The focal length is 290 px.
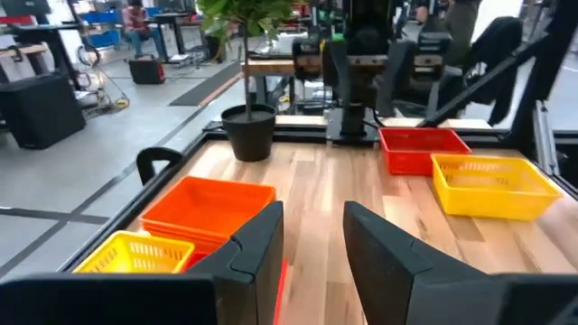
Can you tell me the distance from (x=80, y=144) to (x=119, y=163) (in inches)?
27.40

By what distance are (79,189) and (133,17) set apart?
3.527 meters

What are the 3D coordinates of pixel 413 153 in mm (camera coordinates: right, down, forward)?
(229, -22, 546)

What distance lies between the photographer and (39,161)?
98.34 inches

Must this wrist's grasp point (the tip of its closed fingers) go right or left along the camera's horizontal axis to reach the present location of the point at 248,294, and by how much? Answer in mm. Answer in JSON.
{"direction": "left", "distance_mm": 17}

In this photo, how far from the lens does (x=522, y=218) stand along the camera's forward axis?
443 mm

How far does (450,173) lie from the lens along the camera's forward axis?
0.538 metres

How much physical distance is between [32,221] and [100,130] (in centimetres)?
149.1

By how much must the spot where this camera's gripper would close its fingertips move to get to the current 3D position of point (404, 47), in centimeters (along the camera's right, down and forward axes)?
(11.8, -15.2, 21.9)

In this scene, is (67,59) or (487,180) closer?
(487,180)

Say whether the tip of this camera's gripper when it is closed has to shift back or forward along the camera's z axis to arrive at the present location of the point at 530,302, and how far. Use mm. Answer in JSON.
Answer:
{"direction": "back", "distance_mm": 73}

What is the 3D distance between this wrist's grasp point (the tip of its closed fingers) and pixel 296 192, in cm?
42.9

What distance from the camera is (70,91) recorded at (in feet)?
9.683

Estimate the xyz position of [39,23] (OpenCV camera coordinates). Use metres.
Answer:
(-2.848, -1.607, 3.276)

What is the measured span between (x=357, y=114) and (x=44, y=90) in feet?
10.519

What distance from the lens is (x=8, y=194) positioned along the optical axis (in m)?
2.073

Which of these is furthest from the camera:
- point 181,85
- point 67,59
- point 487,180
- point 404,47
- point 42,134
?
point 181,85

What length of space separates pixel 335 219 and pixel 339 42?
26.2cm

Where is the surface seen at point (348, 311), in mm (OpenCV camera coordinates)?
(65, 167, 332)

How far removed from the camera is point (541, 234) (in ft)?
1.387

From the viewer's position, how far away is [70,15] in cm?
356.4

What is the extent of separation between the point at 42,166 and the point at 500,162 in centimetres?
310.1

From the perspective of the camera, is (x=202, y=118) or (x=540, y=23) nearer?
(x=540, y=23)

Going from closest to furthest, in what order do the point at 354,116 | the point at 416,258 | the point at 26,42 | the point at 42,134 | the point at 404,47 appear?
the point at 416,258 < the point at 404,47 < the point at 354,116 < the point at 42,134 < the point at 26,42

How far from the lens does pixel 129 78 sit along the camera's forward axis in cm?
465.2

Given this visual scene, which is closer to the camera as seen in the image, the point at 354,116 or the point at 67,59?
the point at 354,116

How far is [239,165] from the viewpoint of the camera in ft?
2.077
